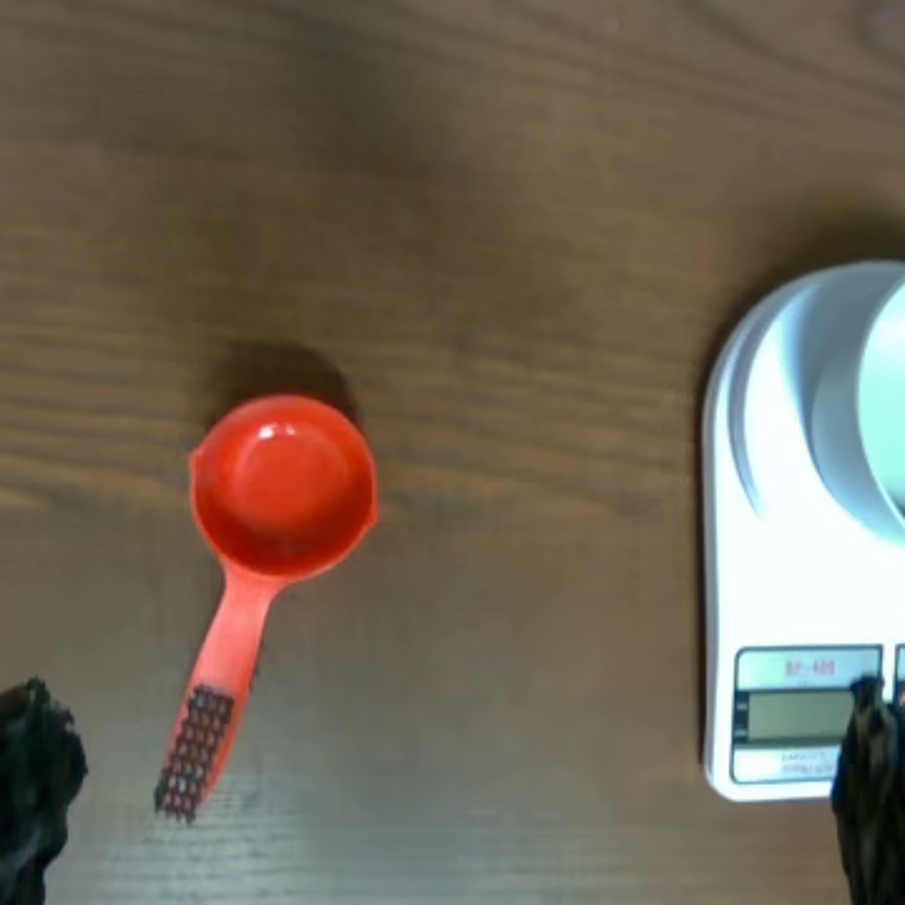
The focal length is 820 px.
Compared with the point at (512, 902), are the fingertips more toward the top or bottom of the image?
The fingertips are nearer the top of the image than the point at (512, 902).
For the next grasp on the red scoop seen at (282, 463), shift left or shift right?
The answer is left.
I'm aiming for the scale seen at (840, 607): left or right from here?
Right!
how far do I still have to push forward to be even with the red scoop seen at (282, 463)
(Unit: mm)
202 mm forward.
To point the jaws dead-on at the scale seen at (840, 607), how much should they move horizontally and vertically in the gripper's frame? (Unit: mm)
You'd move 154 mm right and 131 mm down.
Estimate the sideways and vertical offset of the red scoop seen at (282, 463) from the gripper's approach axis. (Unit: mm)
Go 68 mm left and 66 mm down.
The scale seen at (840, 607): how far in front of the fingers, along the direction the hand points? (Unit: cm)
About 20.1 cm, forward only.
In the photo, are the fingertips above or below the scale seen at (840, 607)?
The fingertips appear below the scale seen at (840, 607) in the photo.
